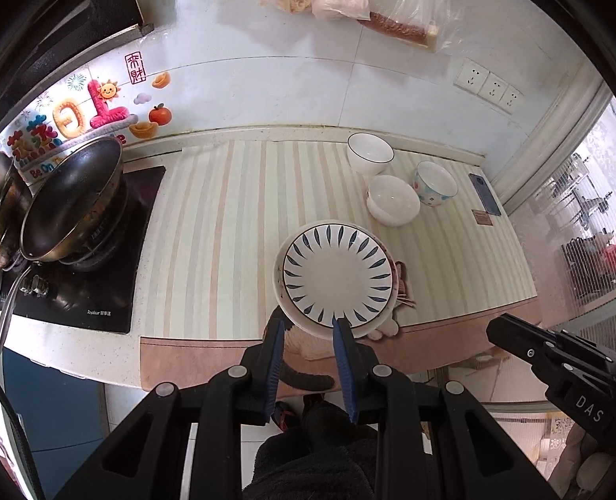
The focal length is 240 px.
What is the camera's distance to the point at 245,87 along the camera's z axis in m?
0.419

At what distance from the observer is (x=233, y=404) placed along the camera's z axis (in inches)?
2.39

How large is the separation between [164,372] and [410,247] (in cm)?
49.7

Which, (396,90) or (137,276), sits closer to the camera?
(137,276)

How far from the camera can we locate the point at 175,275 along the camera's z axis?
36.9 cm

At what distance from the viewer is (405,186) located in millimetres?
478

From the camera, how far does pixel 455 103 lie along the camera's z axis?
1.481 feet

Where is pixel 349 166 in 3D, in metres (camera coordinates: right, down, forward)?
(0.096, -0.196, 0.535)

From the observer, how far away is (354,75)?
0.413 m

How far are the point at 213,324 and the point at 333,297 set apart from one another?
7.53 inches

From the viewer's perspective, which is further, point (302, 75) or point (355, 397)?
point (302, 75)

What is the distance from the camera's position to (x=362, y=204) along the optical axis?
1.591ft

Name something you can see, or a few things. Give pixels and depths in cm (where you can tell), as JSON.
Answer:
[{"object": "larger white plate", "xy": [281, 283], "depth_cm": 34.6}, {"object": "striped cloth", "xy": [225, 214], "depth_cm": 43.7}, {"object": "plain white bowl", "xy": [392, 200], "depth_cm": 48.5}, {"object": "white dark-rimmed bowl", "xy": [369, 152], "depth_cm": 55.9}, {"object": "dotted bowl", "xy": [434, 187]}]

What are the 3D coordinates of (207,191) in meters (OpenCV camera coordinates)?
(-0.208, -0.123, 0.459)

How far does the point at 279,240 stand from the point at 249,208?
0.304 feet

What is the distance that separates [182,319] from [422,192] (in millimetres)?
549

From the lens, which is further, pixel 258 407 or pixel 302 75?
pixel 302 75

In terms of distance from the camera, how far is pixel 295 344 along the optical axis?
0.340 m
